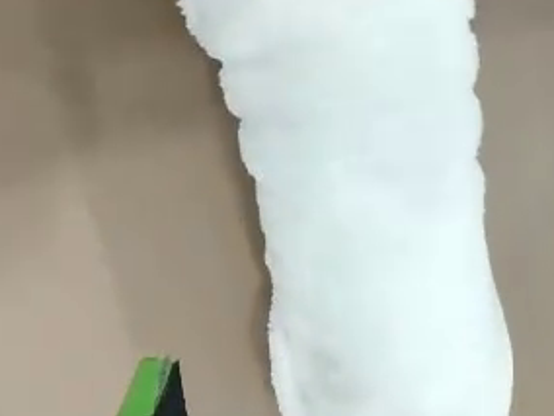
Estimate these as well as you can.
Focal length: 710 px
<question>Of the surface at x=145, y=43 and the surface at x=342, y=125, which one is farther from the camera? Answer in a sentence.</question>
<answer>Of the surface at x=342, y=125 and the surface at x=145, y=43, the more remote from the camera is the surface at x=145, y=43.</answer>
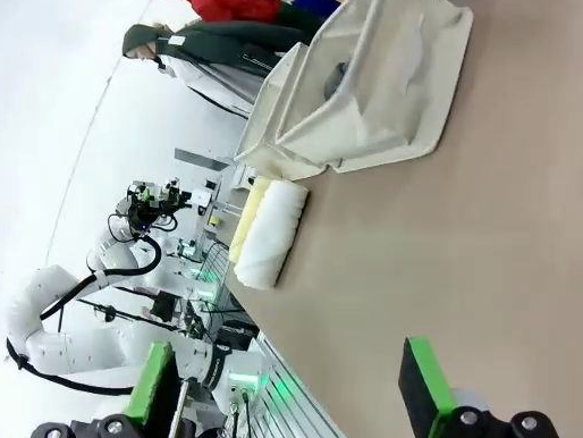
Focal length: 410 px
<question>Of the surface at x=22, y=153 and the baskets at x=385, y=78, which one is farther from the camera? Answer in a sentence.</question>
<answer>Of the baskets at x=385, y=78 and the surface at x=22, y=153, the more remote from the camera is the surface at x=22, y=153.</answer>
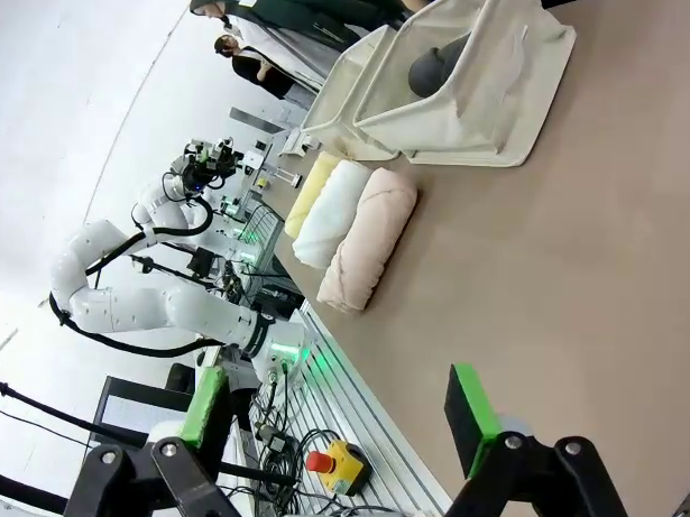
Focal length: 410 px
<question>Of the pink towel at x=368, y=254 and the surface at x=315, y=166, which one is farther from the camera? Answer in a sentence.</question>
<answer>Of the surface at x=315, y=166 and the pink towel at x=368, y=254, the more remote from the camera is the surface at x=315, y=166.</answer>
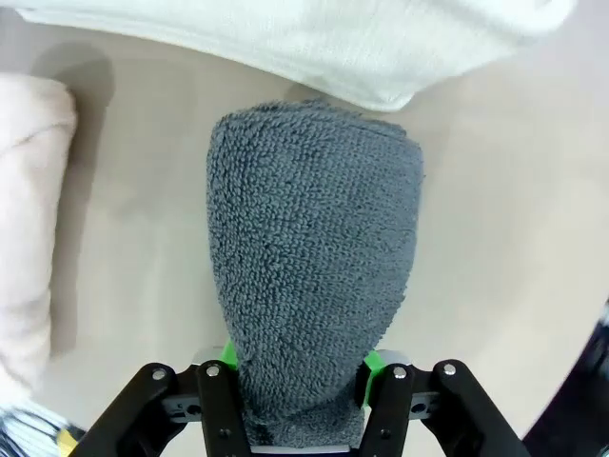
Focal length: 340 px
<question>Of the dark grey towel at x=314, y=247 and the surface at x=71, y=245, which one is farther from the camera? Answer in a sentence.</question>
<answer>Of the surface at x=71, y=245 and the dark grey towel at x=314, y=247, the more remote from the camera is the surface at x=71, y=245.</answer>
